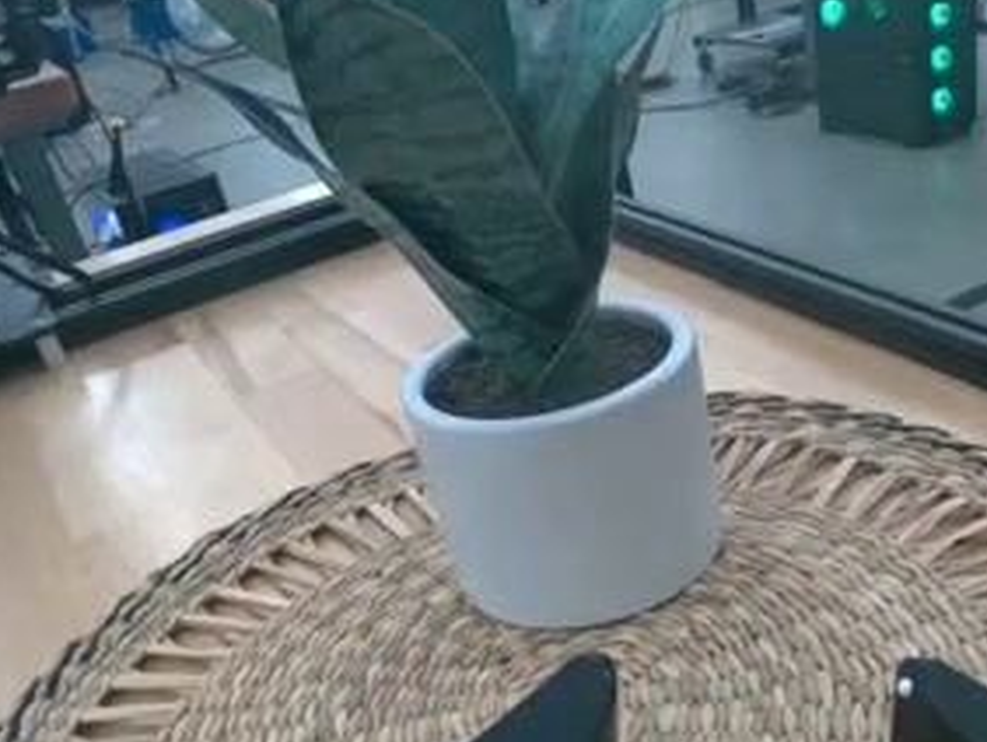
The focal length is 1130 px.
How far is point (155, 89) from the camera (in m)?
3.35
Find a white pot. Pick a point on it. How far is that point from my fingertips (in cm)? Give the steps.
Where the fingertips would meet: pixel (758, 734), depth ≈ 10.9 cm
White pot: pixel (575, 491), depth ≈ 34.0 cm
Forward = object depth - fingertip depth = 34.0 - 10.9 = 23.1 cm
Right of the fingertips ≈ -3.2 cm
Down from the fingertips ≈ -3.4 cm
Straight-line distance = sqrt(forward^2 + right^2 + down^2) = sqrt(23.1^2 + (-3.2)^2 + (-3.4)^2) = 23.6 cm
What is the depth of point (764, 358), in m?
0.52
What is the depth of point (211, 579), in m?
0.43
